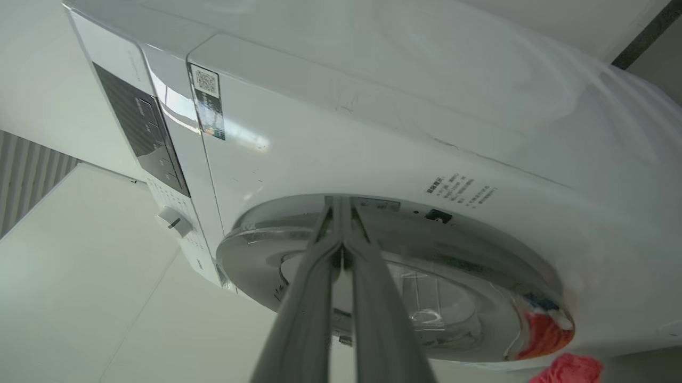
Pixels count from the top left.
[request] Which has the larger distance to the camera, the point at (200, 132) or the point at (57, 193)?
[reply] The point at (57, 193)
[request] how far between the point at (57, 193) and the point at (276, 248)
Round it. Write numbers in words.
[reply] Sixty-eight inches
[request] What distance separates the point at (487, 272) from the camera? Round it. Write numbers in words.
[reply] Nine inches
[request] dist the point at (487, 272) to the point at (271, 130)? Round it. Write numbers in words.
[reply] Nine inches
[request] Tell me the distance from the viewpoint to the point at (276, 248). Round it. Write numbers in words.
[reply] Twelve inches
